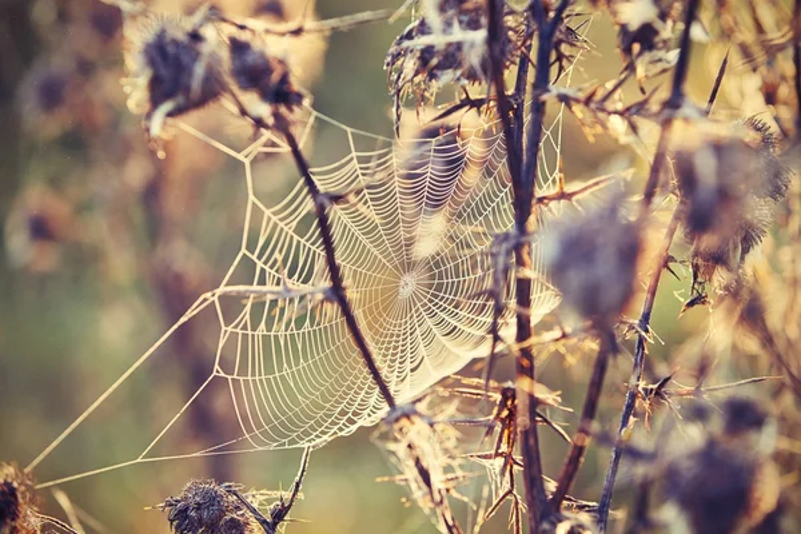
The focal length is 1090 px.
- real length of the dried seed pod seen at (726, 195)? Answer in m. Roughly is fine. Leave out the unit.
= 0.04
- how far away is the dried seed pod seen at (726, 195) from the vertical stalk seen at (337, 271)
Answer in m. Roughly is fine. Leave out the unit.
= 0.11
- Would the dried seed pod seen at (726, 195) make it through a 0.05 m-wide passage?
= yes
